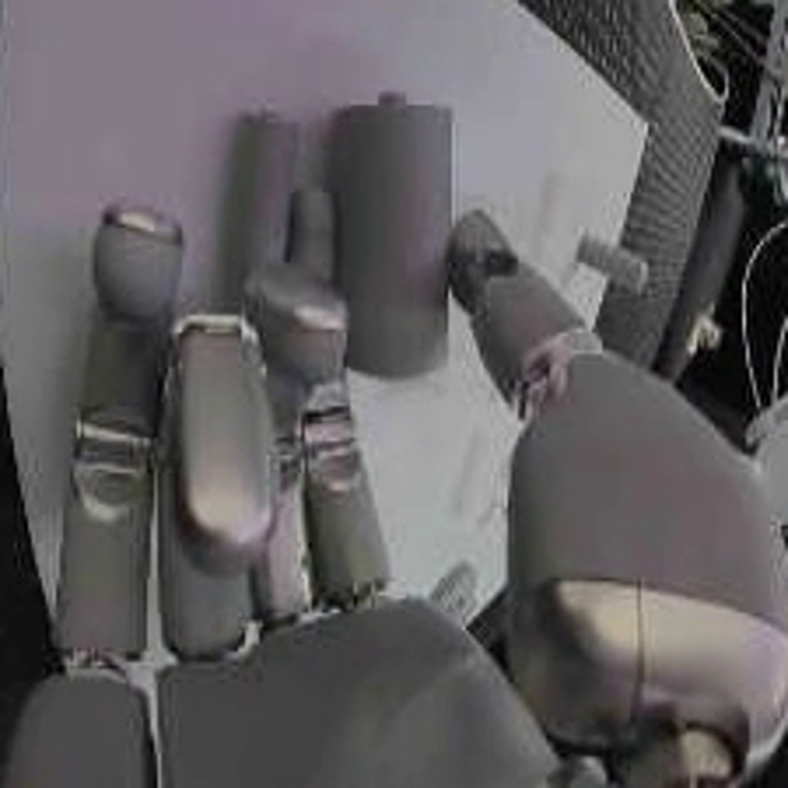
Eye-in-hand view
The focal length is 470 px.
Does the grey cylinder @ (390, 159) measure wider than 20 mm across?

yes

